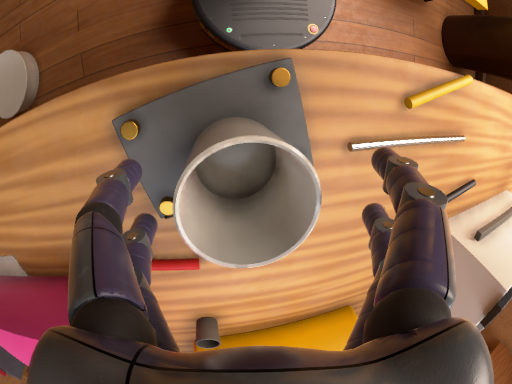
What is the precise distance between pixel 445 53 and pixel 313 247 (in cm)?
188.2

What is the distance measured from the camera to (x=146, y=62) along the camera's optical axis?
89.0cm

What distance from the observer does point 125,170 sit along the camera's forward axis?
0.125 m

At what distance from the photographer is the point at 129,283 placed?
52 millimetres

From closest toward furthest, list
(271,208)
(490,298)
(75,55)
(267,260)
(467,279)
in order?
(267,260) → (271,208) → (490,298) → (467,279) → (75,55)

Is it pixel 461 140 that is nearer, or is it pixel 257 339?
pixel 461 140

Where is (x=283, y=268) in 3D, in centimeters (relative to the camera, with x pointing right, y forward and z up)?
(4.2, 33.6, -11.7)

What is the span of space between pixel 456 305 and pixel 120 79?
0.670 metres

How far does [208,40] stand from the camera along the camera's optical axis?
90.2cm

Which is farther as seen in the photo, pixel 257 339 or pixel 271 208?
pixel 257 339

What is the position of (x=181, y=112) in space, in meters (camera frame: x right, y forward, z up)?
(-0.067, 0.192, 0.072)

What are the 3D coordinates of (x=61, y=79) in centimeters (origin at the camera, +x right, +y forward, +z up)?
(-102.6, 79.7, 59.3)

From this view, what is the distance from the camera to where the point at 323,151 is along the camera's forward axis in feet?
0.831

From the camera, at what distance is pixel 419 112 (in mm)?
250

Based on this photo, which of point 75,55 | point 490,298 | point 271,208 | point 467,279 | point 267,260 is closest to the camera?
point 267,260

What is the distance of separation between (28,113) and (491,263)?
0.743 m

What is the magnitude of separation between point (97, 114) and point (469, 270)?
628 mm

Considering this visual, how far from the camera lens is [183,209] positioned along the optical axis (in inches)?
5.55

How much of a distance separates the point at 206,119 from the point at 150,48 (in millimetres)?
1010

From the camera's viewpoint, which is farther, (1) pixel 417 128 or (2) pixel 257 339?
(2) pixel 257 339

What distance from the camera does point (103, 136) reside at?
0.646ft

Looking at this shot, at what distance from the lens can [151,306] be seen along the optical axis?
0.090 metres

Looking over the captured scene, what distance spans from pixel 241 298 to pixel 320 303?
6.81 inches
